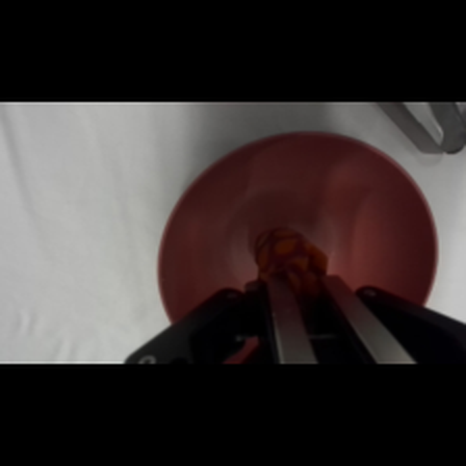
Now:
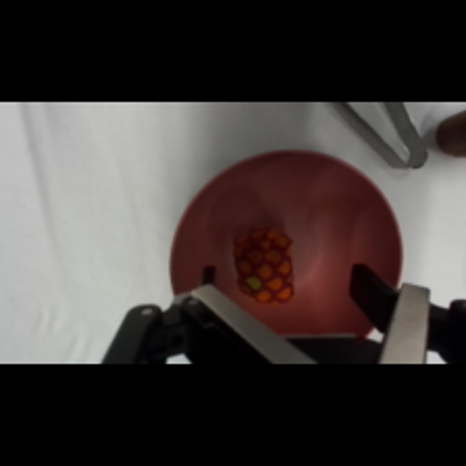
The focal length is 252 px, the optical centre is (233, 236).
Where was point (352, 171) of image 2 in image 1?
[381, 158]
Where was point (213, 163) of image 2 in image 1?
[209, 146]
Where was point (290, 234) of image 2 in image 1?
[298, 229]
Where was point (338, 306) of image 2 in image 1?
hidden
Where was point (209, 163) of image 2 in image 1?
[204, 146]
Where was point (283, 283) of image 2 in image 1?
moved
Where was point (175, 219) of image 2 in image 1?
[166, 212]
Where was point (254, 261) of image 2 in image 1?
moved
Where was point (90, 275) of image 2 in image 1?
[72, 275]
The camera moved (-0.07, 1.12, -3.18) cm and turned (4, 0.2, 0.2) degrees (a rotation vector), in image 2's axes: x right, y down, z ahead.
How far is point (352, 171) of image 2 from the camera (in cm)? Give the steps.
In image 1: (381, 158)
Lens distortion: small
With the camera's turn undone = (381, 158) rotated by (-4, -0.2, -0.2) degrees = (377, 177)
Shift in x = 377 - 352 = 25 px
Pixels from centre = 377 - 233 = 144 px
Depth = (focal length × move right - pixels from centre × move ahead) / shift = (252 × (-0.07) - 144 × (-3.18)) / 25 = (-17.64 - (-457.92)) / 25 = 440.28 / 25 = 17.6 cm
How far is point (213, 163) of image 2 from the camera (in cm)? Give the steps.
In image 1: (209, 146)
Lens distortion: small
With the camera's turn undone = (209, 146) rotated by (-4, -0.2, -0.2) degrees = (208, 165)
Shift in x = 208 - 213 = -5 px, too small to triangulate
Depth by eye ≈ 22.9 cm
